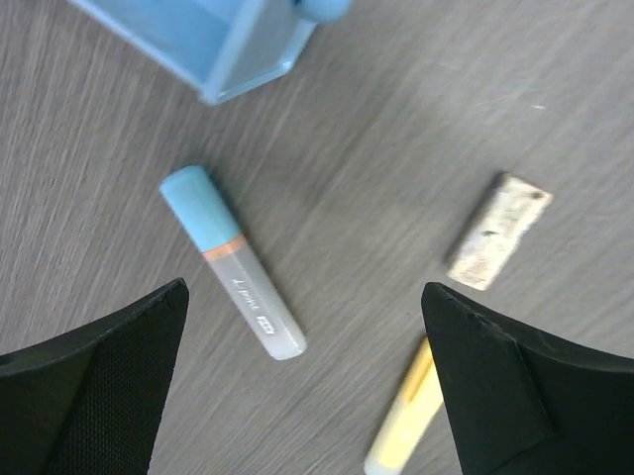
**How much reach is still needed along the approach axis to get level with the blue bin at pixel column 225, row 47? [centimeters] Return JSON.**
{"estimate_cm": 1.7}

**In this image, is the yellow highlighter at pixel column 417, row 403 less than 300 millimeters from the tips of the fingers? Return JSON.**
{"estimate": true}

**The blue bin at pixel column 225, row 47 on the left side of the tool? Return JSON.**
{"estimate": true}

